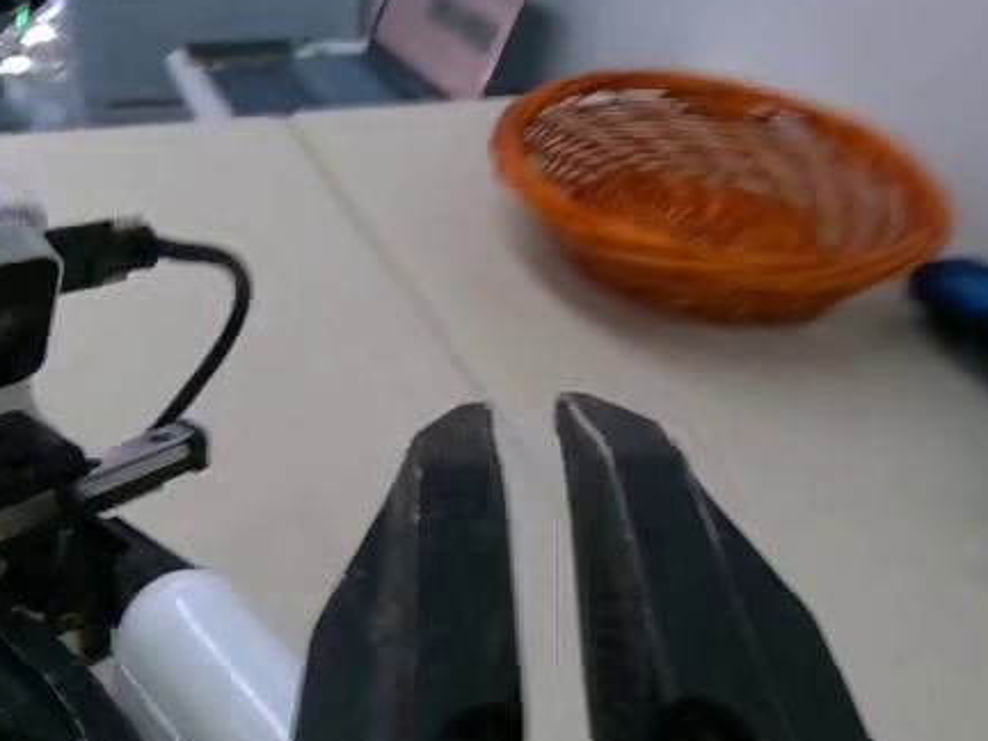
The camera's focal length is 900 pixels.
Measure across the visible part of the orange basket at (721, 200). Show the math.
Actual size ≈ 26.5 cm
Endpoints: (491, 146), (937, 251)
Apparent size = √((937 − 491)² + (251 − 146)²) = 458 px
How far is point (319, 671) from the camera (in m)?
0.06
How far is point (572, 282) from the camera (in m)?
0.56
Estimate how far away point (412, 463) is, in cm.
8.3
